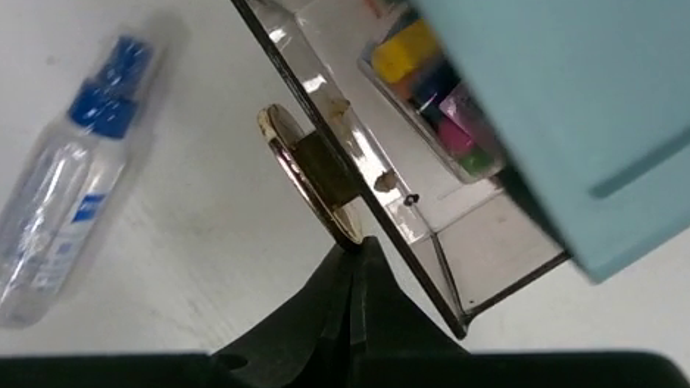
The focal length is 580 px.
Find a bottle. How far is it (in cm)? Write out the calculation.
Location: (77, 163)
Endpoints: (29, 164), (105, 203)
Apparent size = √((105 - 29)² + (203 - 164)²) = 85 px
Real size ≈ 3.3 cm
Depth = focal length · real size / apparent size = 580 · 3.3 / 85 = 22.5 cm
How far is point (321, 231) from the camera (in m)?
0.259
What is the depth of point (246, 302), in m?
0.264
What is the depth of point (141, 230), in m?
0.257
